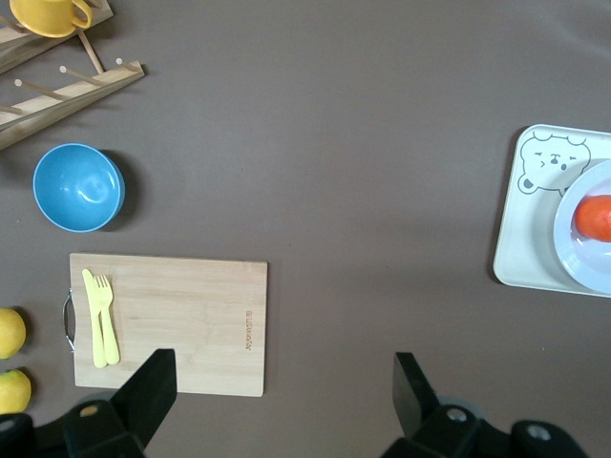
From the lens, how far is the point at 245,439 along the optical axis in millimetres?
664

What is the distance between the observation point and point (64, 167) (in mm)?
574

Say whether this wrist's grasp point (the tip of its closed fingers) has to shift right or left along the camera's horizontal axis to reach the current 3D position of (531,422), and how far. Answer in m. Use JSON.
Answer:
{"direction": "right", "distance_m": 0.072}

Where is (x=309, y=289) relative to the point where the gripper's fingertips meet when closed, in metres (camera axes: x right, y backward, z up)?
(0.013, -0.465, -0.034)

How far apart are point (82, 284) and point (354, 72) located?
1.872ft

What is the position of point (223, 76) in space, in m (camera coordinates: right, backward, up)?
(-0.135, -0.587, 0.249)

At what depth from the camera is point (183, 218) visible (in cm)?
61.6

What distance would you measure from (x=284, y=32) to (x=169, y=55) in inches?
7.29

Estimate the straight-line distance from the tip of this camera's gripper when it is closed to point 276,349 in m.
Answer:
0.500

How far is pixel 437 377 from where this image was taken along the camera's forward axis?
0.647 metres

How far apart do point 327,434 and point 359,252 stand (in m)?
0.337

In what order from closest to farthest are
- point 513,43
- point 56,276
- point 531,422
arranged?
point 531,422 < point 513,43 < point 56,276

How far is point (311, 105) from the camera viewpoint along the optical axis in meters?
0.592

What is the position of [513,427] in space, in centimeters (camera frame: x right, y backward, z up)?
(5.5, -9.9, -5.3)

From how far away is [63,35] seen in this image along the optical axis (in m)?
0.532

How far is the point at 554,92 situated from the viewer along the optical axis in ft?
1.929

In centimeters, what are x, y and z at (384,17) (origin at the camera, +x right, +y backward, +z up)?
(11.9, -57.4, 33.7)

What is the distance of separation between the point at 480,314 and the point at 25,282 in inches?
30.94

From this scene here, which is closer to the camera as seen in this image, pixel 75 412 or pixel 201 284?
pixel 75 412

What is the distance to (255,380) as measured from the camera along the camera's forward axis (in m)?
0.639

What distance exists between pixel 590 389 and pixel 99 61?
996mm

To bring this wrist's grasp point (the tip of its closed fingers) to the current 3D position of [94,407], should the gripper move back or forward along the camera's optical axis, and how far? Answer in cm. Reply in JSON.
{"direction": "back", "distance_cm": 5.7}

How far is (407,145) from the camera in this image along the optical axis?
0.600 meters

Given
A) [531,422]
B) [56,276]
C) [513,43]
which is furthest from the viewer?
[56,276]

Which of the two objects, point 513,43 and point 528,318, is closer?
point 513,43

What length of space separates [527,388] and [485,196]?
0.351m

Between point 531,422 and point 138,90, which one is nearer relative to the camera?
point 531,422
